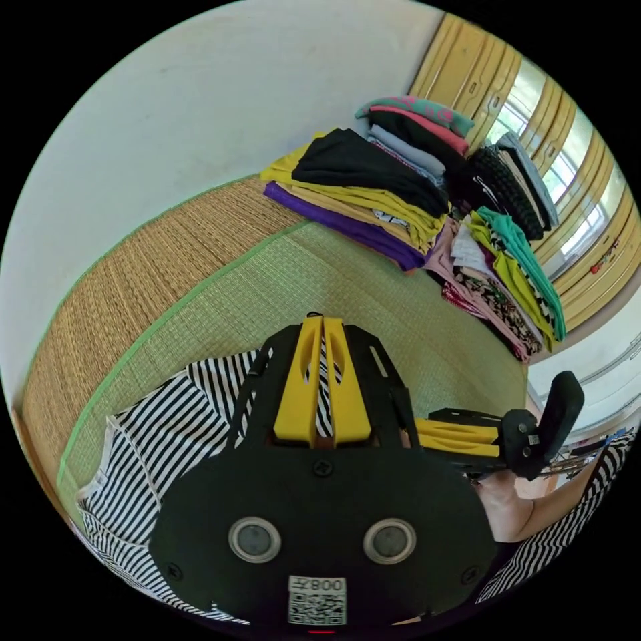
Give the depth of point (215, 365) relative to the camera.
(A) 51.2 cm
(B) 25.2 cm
(B)

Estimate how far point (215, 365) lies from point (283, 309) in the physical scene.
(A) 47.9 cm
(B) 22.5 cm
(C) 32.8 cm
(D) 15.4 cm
(D)

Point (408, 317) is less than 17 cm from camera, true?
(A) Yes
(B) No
(B)

